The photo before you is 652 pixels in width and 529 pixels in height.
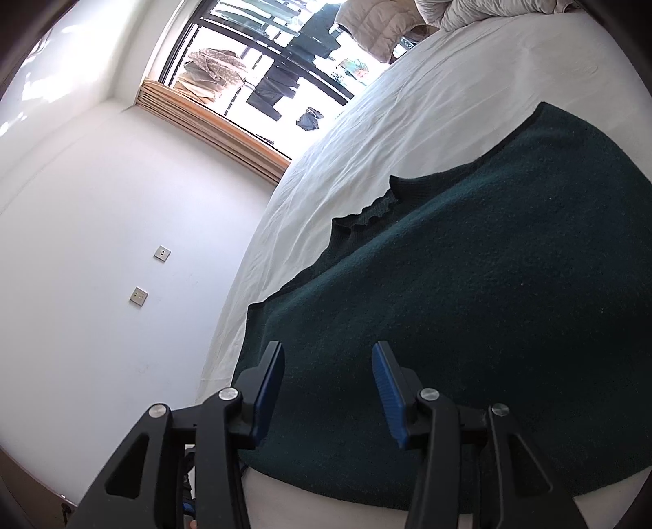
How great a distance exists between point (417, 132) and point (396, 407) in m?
0.370

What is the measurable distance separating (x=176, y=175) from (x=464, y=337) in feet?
7.594

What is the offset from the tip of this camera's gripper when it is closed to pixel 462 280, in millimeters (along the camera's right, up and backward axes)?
(80, 39, -6)

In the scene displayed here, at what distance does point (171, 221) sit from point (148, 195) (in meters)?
0.329

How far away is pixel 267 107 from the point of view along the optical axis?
307.0cm

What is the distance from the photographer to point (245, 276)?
682 millimetres

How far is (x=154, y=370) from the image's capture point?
1094 millimetres

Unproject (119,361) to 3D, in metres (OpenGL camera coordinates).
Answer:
(-1.138, -0.426, -0.979)

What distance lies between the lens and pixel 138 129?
62.82 inches

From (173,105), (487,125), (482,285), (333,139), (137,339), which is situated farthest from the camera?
(173,105)

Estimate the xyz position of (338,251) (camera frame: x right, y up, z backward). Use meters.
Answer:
(0.013, 0.038, -0.294)

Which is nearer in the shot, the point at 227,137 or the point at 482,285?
the point at 482,285

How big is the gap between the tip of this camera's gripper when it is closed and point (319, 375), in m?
0.075

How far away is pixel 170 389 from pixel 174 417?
142.7 centimetres

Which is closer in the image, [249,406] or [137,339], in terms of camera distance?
[249,406]

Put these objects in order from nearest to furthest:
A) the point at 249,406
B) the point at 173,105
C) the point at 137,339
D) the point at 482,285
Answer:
the point at 249,406
the point at 482,285
the point at 137,339
the point at 173,105

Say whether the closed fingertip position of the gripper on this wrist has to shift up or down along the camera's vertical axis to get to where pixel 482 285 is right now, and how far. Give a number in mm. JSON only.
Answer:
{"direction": "up", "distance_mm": 36}

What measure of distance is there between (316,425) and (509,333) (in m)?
0.149

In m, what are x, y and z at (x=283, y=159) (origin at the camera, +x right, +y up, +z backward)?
(-0.443, 1.251, -2.290)

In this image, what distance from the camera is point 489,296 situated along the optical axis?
116mm

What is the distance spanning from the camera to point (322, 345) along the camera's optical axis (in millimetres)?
211

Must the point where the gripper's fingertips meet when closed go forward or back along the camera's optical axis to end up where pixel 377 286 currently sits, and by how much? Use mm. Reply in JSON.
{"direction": "forward", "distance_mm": 67}

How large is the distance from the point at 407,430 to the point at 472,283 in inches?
3.84

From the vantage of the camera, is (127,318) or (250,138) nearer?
(127,318)

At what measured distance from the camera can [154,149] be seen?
65.34 inches

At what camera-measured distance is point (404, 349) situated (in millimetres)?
147

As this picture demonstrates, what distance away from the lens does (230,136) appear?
207.3 cm
